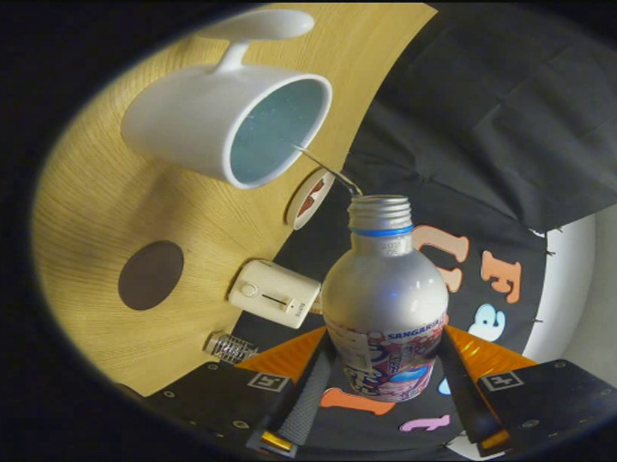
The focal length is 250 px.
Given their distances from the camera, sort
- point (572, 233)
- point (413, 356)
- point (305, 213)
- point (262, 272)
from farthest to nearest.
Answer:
point (572, 233)
point (305, 213)
point (262, 272)
point (413, 356)

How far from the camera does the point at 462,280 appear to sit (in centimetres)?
78.3

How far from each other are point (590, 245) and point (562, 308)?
763 millimetres

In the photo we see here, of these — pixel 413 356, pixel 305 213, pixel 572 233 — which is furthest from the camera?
pixel 572 233

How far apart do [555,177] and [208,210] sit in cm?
101.5

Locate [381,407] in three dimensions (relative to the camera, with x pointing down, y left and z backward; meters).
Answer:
(0.709, -0.196, -0.615)

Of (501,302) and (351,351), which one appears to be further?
(501,302)

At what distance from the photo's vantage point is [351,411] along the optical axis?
0.62 meters

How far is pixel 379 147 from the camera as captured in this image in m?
0.85

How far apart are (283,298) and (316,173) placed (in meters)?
0.32

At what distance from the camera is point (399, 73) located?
0.55 metres

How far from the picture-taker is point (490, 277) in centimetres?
77.9

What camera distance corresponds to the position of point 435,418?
0.57 meters

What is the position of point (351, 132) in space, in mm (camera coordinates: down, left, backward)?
(-323, -104, -640)

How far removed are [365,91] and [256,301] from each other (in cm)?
58.2

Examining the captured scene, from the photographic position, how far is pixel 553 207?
2.020 ft

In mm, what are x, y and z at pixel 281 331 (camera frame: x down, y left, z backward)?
(364, 106, -735)

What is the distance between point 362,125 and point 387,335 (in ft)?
2.87

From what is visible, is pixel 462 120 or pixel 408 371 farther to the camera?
pixel 462 120

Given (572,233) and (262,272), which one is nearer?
(262,272)

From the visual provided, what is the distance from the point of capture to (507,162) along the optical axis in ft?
2.00

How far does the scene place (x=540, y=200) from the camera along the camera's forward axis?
0.64 meters

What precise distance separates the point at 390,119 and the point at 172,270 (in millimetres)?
801
